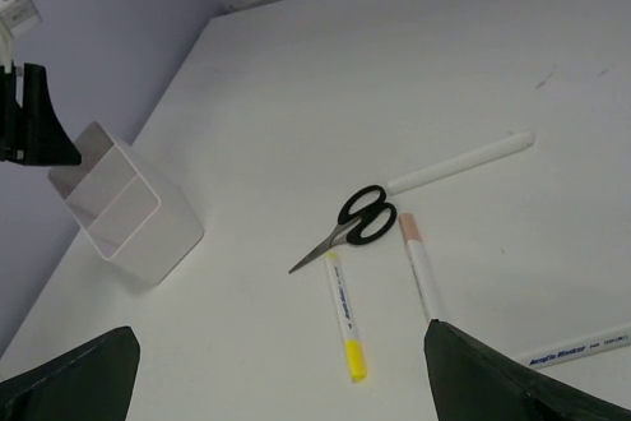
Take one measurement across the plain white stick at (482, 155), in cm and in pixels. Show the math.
Actual size ≈ 12.2 cm
Edge pixels: (388, 190), (535, 136)
Size in pixels = √((535 - 388)² + (190 - 136)²) = 157 px
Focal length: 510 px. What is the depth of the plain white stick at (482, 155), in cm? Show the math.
Depth = focal length · actual size / size in pixels = 510 · 12.2 / 157 = 39.6 cm
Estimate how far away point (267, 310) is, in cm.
47.1
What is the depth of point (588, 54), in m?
0.392
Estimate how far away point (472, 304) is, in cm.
35.4
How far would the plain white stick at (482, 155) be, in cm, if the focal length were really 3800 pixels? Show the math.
Depth = focal length · actual size / size in pixels = 3800 · 12.2 / 157 = 295.3 cm
